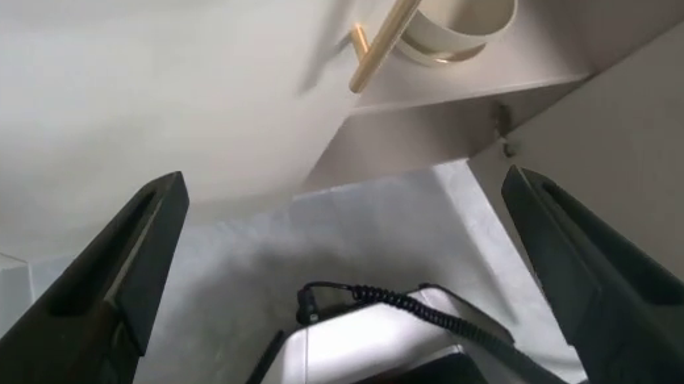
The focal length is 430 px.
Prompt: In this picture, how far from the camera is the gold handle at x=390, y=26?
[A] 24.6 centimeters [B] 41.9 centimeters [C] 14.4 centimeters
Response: A

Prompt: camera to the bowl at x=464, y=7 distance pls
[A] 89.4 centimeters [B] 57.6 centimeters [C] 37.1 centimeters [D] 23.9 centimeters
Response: B

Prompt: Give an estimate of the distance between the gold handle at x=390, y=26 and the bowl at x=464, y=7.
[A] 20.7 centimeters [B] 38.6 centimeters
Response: B

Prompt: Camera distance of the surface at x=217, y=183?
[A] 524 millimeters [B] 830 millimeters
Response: A

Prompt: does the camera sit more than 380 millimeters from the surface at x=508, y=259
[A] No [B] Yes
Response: B

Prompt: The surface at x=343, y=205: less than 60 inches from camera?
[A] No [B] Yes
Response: B

